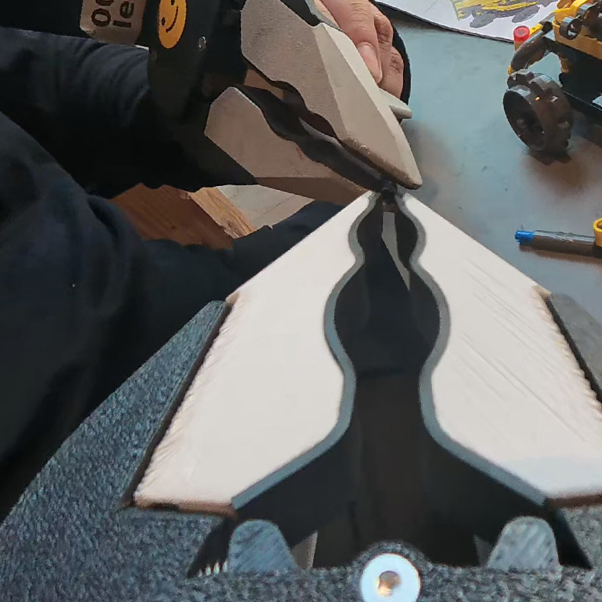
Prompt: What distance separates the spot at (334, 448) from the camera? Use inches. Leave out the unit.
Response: 3

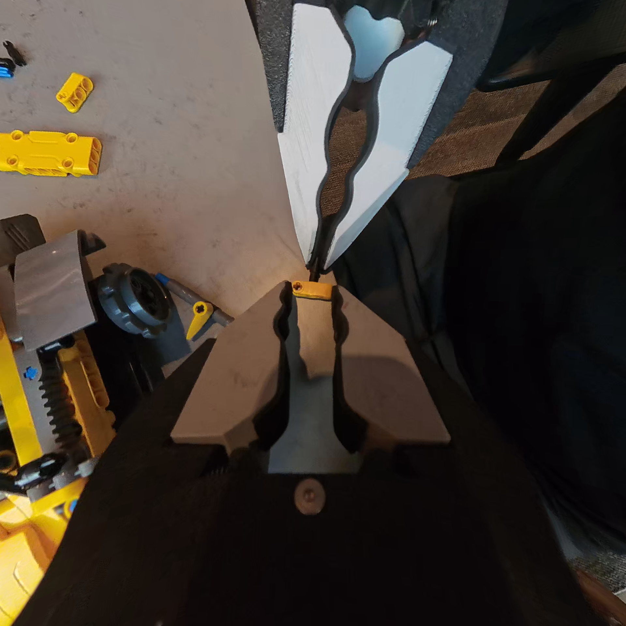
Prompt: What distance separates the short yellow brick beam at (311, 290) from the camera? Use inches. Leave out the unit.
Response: 6

